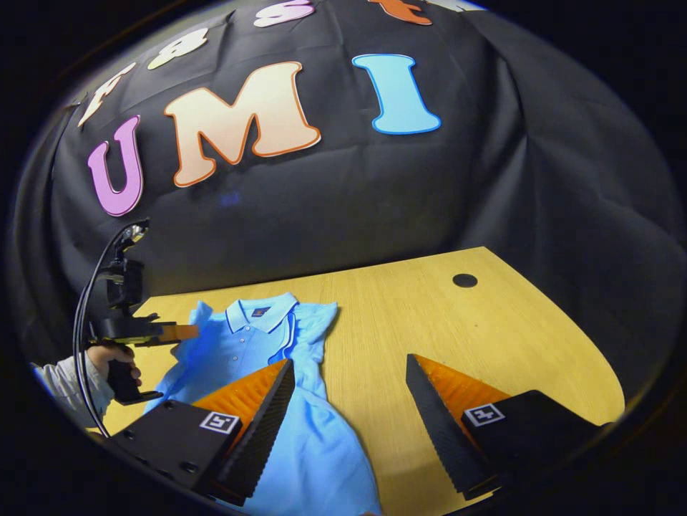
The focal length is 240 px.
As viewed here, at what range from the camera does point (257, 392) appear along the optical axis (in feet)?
0.303

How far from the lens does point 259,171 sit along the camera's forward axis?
44.7 centimetres

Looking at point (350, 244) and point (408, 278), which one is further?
point (350, 244)

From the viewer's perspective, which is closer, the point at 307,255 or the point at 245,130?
the point at 245,130

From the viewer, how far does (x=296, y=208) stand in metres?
0.498

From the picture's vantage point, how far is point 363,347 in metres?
0.336

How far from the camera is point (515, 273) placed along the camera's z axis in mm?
421

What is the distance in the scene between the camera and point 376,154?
45.7 centimetres

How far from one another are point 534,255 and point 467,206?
40.1 cm

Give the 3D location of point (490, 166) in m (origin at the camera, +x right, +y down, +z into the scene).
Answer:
(0.412, -0.296, 0.498)

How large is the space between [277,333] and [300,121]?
49.7cm

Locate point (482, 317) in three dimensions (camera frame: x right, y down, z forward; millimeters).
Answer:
(245, 116, 336)

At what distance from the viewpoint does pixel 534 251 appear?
0.618 meters

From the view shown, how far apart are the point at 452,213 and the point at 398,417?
0.538 m

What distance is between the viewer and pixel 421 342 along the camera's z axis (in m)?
0.322

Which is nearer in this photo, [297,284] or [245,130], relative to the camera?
[245,130]

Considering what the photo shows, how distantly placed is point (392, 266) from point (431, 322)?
0.747ft
